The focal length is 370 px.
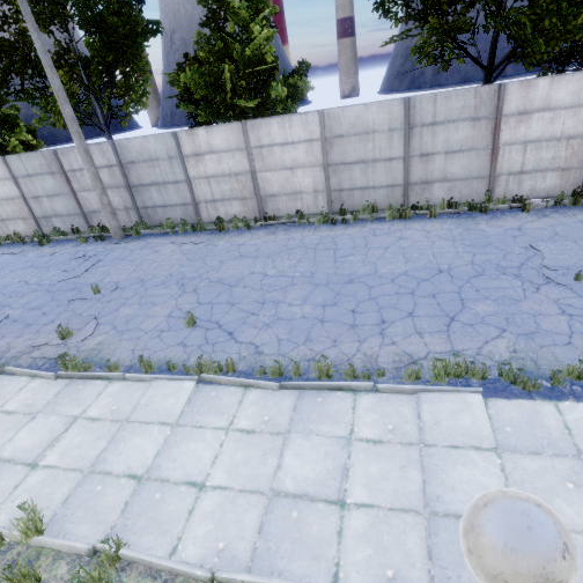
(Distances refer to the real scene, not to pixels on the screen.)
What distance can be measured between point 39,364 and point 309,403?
21.5 ft

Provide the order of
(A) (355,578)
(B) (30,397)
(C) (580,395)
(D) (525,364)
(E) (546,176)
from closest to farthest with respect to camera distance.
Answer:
(A) (355,578) → (C) (580,395) → (D) (525,364) → (B) (30,397) → (E) (546,176)

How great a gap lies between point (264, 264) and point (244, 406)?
6.01 metres

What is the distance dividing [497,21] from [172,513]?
58.8 ft

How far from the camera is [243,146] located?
47.7ft

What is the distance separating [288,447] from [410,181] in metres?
11.4

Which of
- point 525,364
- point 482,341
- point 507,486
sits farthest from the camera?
point 482,341

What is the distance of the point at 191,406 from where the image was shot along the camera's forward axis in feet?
21.6

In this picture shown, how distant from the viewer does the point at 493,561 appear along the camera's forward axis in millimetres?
1008

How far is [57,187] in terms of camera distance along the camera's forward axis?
17351mm

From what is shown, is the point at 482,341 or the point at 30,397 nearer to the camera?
the point at 482,341

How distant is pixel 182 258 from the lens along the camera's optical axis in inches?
520

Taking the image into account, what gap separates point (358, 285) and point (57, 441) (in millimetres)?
7184

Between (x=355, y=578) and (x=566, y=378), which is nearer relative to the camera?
(x=355, y=578)

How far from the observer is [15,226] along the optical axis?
62.4ft

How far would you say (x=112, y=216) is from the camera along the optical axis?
15.8 meters

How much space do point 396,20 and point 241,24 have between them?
20.2 feet

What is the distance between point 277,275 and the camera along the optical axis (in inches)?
426

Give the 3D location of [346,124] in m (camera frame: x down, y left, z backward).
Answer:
(-5.86, -1.95, -13.35)

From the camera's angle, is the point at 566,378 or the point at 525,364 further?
the point at 525,364

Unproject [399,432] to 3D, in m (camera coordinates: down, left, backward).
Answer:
(2.12, -1.63, -5.44)

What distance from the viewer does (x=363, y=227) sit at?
13.2 metres

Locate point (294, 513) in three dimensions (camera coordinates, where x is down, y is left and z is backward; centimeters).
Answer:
(284, -4, -460)
